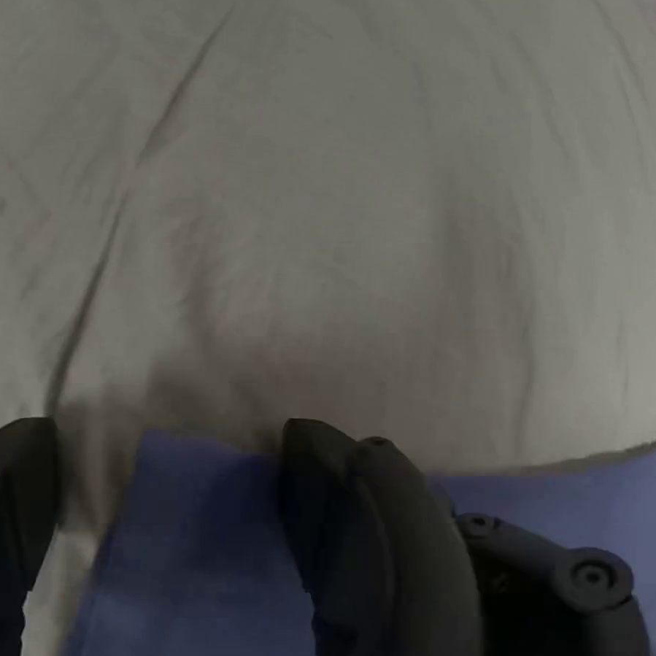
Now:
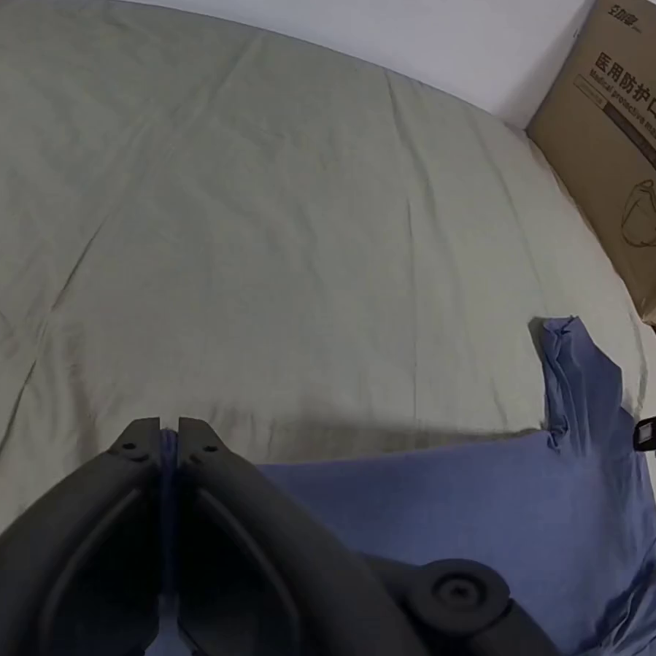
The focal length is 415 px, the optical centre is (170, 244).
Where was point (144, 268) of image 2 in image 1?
[310, 98]
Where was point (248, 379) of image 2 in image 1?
[499, 336]
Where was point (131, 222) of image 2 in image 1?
[275, 19]
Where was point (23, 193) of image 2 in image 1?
out of view
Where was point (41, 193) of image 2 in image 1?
out of view
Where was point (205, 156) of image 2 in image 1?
out of view
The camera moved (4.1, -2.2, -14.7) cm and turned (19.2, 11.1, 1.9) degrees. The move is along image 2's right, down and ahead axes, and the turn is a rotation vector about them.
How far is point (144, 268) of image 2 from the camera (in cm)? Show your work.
In image 1: (310, 98)
Lens distortion: too large to triangulate
Depth: about 30.8 cm
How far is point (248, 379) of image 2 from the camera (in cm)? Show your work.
In image 1: (499, 336)
Lens distortion: too large to triangulate
Depth: about 26.1 cm
